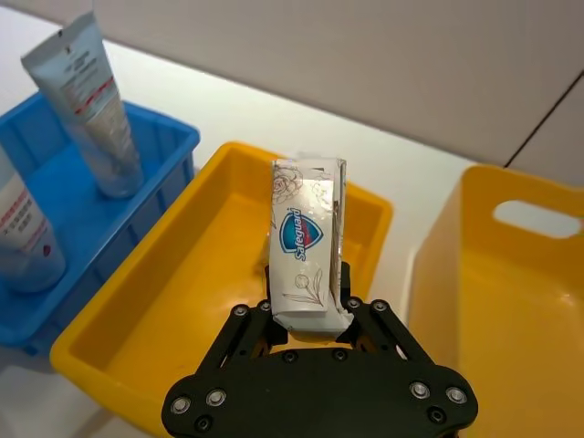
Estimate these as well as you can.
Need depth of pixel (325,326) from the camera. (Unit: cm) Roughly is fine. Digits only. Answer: 15
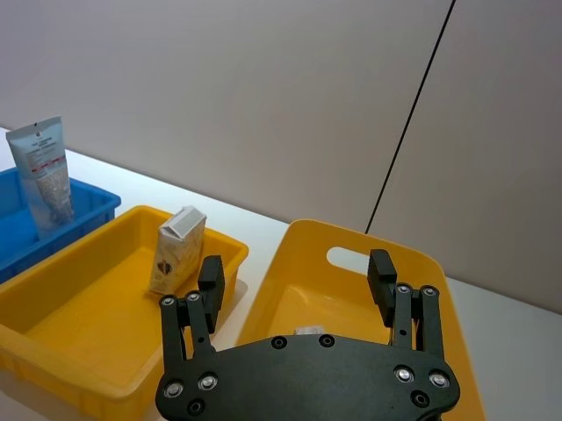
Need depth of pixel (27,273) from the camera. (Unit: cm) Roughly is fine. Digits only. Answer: 34
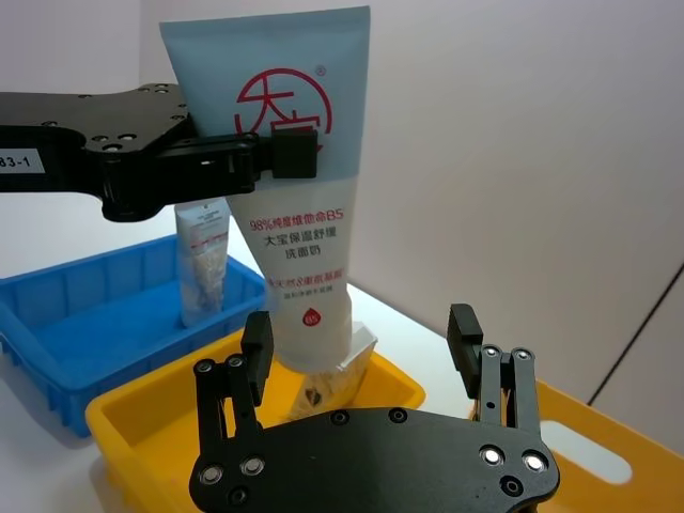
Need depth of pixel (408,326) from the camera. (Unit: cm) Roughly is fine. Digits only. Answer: 62
